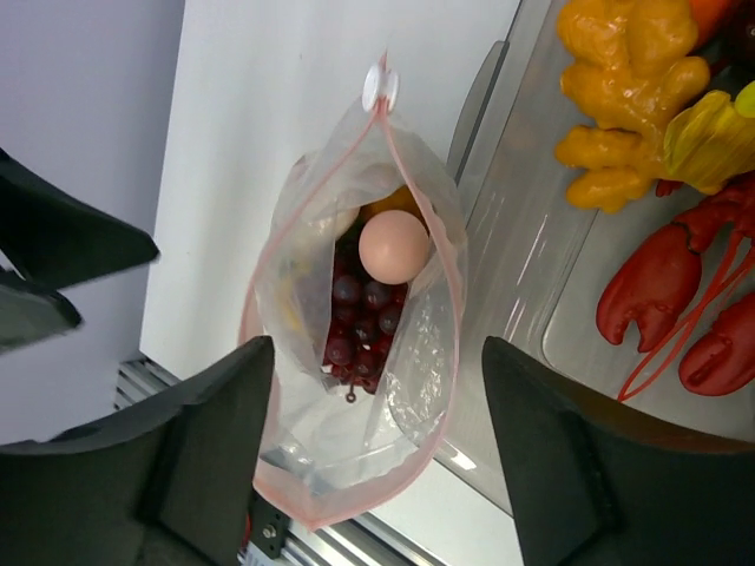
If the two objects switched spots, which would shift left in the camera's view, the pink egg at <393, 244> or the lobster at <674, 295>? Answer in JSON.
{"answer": "the lobster"}

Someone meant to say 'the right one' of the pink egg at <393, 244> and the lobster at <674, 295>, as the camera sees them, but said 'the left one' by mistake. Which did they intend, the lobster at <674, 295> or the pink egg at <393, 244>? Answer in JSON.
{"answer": "the lobster"}

